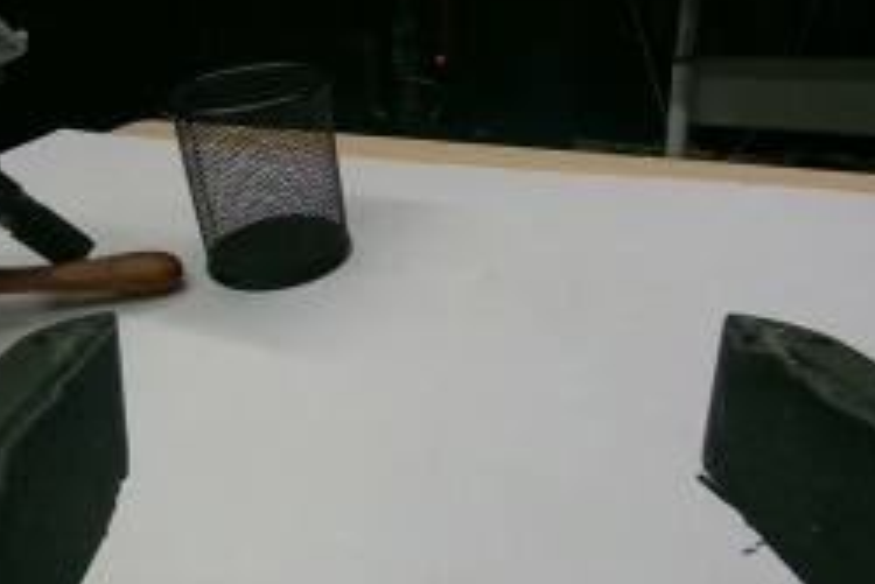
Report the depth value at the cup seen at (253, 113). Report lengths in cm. approx. 35.2 cm
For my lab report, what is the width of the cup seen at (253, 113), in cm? approx. 7.4 cm
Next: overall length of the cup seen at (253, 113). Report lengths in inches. approx. 4.8 in
